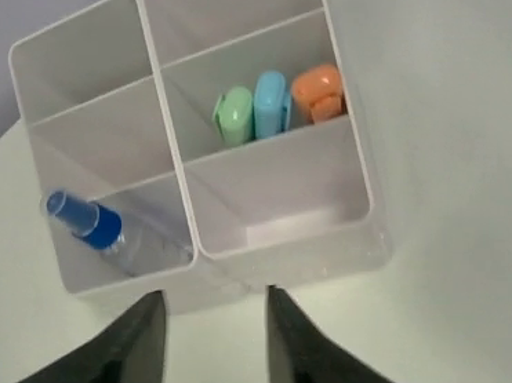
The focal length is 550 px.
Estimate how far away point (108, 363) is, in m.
0.094
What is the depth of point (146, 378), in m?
0.120
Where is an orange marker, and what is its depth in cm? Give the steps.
Pixel: (316, 90)
Edges: (296, 102), (341, 87)
Span in pixels = √((341 − 296)² + (102 − 87)²) = 47 px
Actual span ≈ 2.2 cm
Depth = focal length × actual span ÷ span in pixels = 550 × 2.2 ÷ 47 = 25.7 cm
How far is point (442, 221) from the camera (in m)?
0.315
